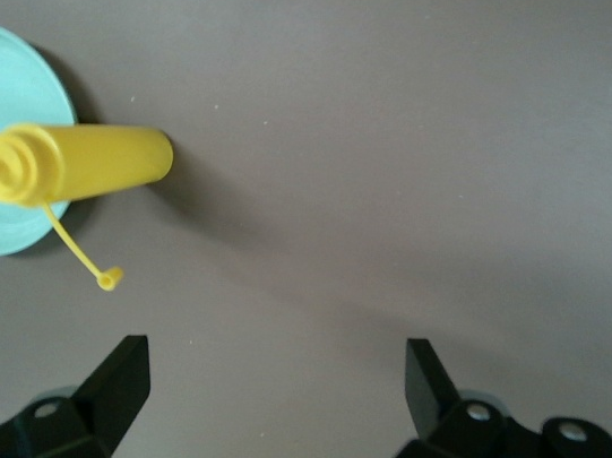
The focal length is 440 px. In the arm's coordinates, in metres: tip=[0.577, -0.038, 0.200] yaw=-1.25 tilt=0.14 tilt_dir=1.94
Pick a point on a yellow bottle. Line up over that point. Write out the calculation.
Yellow bottle: at (76, 164)
Where the gripper would land: (328, 232)
Error right in the image ≈ -0.134 m
Error up in the image ≈ 0.064 m
Image right, in the arm's axes = (cos(yaw), sin(yaw)) = (cos(-1.25), sin(-1.25)) = (0.315, -0.949)
Image up, in the arm's axes = (-sin(yaw), cos(yaw)) = (0.949, 0.315)
Move = error right × image right + error up × image up = -0.134 × (0.315, -0.949) + 0.064 × (0.949, 0.315) = (0.019, 0.147) m
Goal = tip + move = (0.577, -0.038) + (0.019, 0.147) = (0.596, 0.109) m
Distance to move = √(0.019² + 0.147²) = 0.148 m
Already lined up (within 0.02 m)? 0.148 ≥ 0.02, so no
